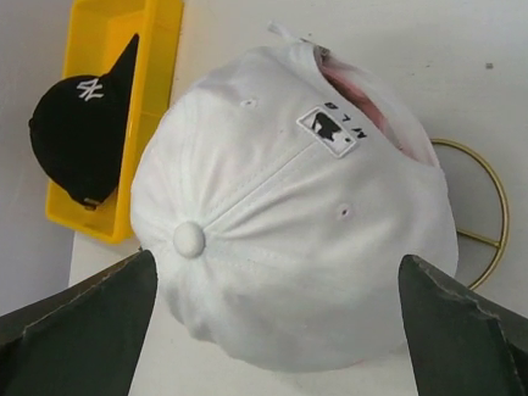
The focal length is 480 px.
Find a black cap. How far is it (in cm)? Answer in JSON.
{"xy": [78, 123], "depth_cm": 69.3}
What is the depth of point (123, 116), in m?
0.69
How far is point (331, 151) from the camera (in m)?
0.23
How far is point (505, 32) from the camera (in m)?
0.39
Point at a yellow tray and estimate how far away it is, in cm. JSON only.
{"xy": [110, 14], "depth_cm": 80.4}
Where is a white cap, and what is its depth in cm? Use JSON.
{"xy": [278, 208], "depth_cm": 22.0}
